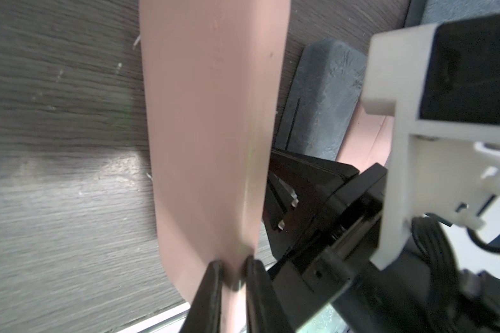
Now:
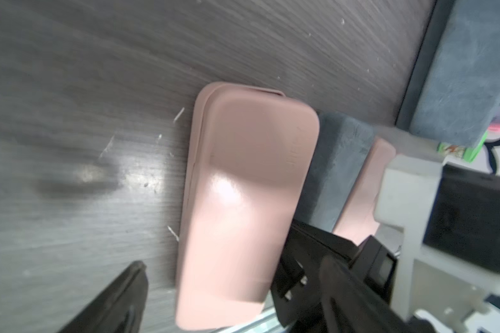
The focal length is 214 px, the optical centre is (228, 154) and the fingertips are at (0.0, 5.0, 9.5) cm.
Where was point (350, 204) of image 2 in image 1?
[349, 140]
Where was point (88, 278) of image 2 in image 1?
[63, 229]
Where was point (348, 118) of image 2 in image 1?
[337, 41]
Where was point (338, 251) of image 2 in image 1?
[332, 171]
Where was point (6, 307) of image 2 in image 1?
out of view
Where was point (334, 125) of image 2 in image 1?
[321, 51]
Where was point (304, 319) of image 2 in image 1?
[295, 245]
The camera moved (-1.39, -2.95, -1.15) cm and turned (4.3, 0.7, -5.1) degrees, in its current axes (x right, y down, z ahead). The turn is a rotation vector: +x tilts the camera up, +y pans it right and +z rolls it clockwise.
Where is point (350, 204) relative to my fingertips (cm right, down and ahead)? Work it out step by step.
Same point in image 1: (349, 140)
Lens distortion: small, but non-square pixels can throw off triangulation
Estimated depth ≈ 21.9 cm
Right of the camera ≈ 12.5 cm
Down from the camera ≈ 4.8 cm
Offset = (right, down, depth) − fingertips = (12.5, 4.8, 21.9) − (0.0, 5.0, 9.5) = (12.5, -0.2, 12.4) cm
Between the fingers? no
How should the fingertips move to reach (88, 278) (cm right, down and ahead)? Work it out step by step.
Same point in image 1: (63, 229)
Lens distortion: small
Without the rotation = (63, 229) rotated by (-4.3, -0.7, 5.1) degrees = (47, 233)
Shift in y = 233 − 278 = -45 px
Pixels from centre = 233 − 154 = 79 px
Depth = (focal length × move down − pixels from centre × move ahead) ÷ shift = (214 × (-2.95) − 79 × (-1.15)) ÷ (-45) = (-631.3 − (-90.85)) ÷ (-45) = -540.45 ÷ (-45) = 12.0 cm
Right of the camera ≈ -7.9 cm
Down from the camera ≈ 6.5 cm
Offset = (right, down, depth) − fingertips = (-7.9, 6.5, 12.0) − (0.0, 5.0, 9.5) = (-7.9, 1.5, 2.5) cm
Between the fingers? no
